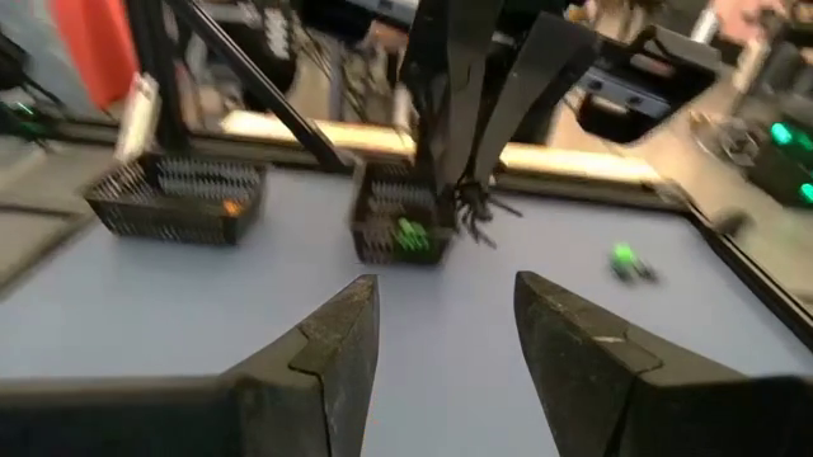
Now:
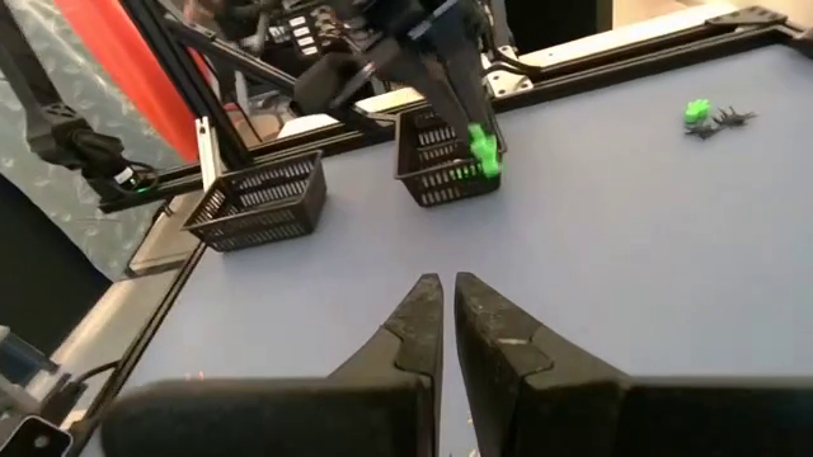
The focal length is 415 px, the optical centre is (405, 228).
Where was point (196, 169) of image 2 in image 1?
[112, 125]
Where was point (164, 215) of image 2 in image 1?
[39, 149]
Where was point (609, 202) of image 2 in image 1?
hidden
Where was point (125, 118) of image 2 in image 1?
[34, 27]
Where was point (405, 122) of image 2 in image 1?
[369, 170]
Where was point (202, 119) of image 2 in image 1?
[145, 76]
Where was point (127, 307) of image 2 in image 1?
out of view
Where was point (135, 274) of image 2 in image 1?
out of view
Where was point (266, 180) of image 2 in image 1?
[200, 173]
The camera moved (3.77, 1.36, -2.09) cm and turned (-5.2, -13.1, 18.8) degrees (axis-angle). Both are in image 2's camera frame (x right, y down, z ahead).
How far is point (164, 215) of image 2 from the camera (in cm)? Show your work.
In image 1: (39, 149)
Lens distortion: small
With the camera's turn undone = (39, 149) rotated by (5.2, 13.1, -18.8) degrees = (168, 217)
Parallax in x = 168 - 164 = 4 px, too small to triangulate
Estimated depth ≈ 258.7 cm
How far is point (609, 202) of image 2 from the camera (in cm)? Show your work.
In image 1: hidden, so can't triangulate
Estimated depth ≈ 37.1 cm
